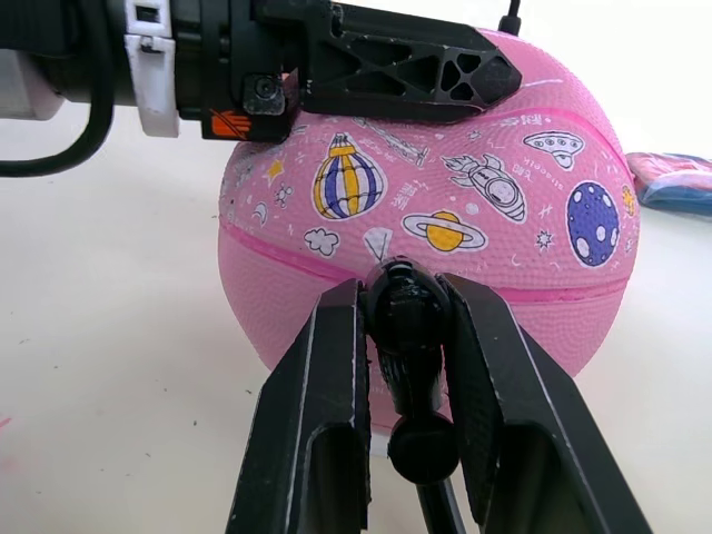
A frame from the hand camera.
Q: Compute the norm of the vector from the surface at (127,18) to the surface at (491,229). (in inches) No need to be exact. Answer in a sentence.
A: I'd say 5 in.
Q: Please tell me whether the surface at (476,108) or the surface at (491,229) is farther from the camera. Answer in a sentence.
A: The surface at (476,108) is farther.
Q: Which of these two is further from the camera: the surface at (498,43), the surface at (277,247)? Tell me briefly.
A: Probably the surface at (498,43).
